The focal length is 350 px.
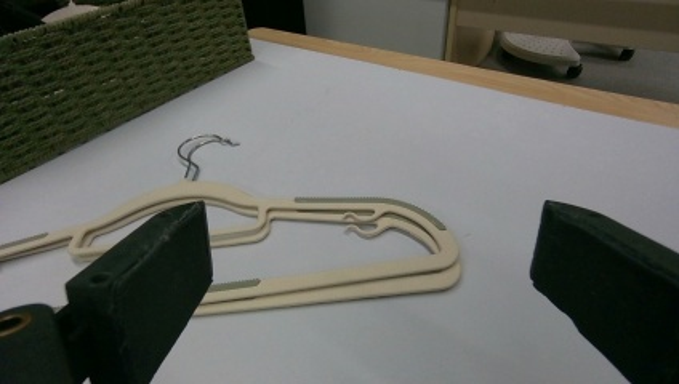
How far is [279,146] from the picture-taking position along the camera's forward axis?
35.5cm

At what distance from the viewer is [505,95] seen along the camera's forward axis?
0.386m

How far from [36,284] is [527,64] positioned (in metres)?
1.977

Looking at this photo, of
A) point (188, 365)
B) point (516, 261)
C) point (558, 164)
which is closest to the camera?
point (188, 365)

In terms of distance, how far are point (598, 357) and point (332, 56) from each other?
0.464m

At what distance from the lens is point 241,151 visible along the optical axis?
0.355m

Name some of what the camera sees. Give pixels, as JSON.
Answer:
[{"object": "stacked hangers", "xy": [337, 282]}]

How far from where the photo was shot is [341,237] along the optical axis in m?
0.258

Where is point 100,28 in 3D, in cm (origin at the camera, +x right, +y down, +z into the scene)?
(-25.3, -17.6, 36.7)

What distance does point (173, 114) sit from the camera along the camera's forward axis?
427 millimetres

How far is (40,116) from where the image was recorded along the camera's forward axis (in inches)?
13.99

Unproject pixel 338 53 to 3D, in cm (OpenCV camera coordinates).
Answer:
(0.1, -22.6, 56.2)

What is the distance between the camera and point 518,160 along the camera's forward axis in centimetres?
30.3

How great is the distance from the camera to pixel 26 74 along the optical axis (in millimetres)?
336

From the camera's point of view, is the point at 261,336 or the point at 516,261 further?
the point at 516,261

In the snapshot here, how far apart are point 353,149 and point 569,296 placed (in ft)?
0.874

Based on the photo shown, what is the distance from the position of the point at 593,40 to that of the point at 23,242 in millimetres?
1513

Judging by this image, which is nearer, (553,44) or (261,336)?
(261,336)
